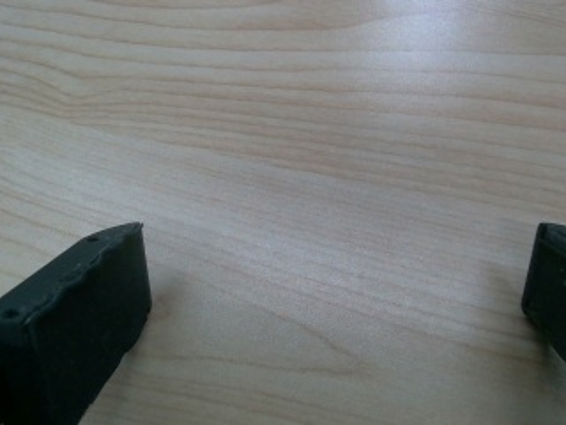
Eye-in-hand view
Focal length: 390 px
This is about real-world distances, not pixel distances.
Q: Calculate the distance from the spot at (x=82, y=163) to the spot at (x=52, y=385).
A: 3.0 inches
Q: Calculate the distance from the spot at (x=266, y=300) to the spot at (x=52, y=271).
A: 1.9 inches
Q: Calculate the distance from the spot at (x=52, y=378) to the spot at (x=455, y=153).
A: 4.4 inches
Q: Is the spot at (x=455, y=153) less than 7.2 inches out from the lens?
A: yes
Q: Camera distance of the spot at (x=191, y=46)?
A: 5.5 inches
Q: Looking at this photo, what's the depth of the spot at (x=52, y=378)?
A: 2.3 inches
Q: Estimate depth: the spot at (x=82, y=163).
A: 4.7 inches
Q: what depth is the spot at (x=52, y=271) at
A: 2.6 inches
